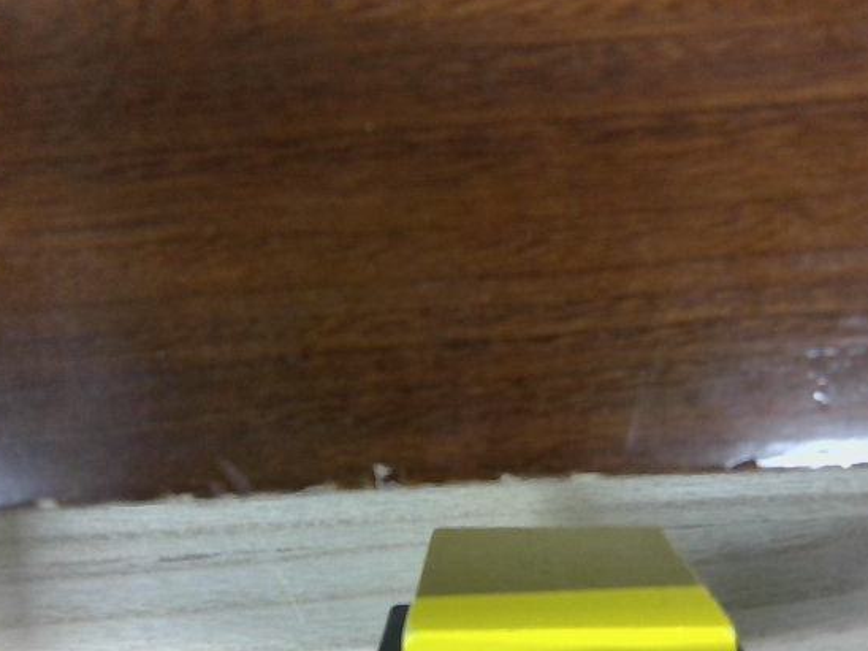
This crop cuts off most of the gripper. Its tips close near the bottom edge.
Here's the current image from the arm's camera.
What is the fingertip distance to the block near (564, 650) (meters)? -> 0.055 meters.
